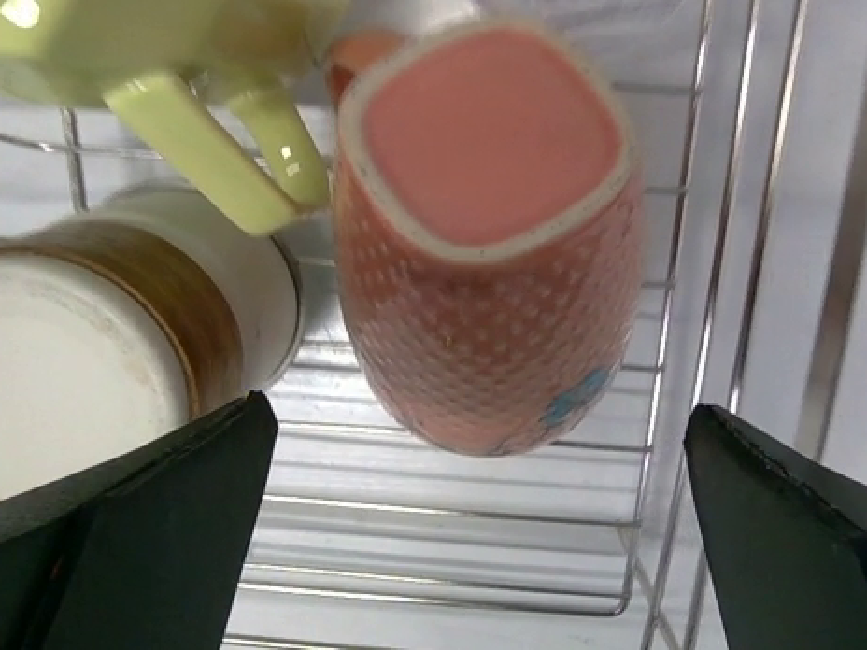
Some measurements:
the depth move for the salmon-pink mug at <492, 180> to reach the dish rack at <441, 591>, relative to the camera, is farther
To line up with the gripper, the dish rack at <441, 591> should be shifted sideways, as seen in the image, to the right.
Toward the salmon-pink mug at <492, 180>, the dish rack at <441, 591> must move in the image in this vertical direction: up.
